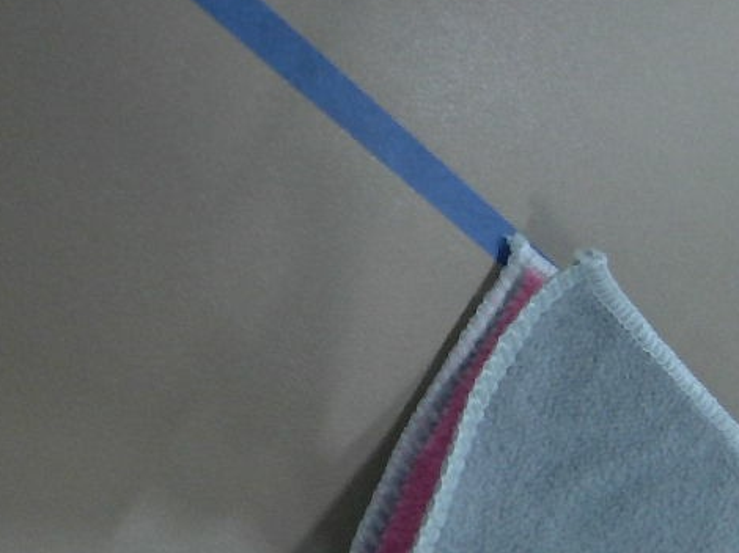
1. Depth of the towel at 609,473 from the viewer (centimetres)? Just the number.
21
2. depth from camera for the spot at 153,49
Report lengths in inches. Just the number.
6
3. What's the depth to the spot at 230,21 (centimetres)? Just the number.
16
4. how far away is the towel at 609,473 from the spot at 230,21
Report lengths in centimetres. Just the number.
16
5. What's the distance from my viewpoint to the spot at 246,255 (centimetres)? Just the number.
16
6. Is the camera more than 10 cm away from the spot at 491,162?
yes
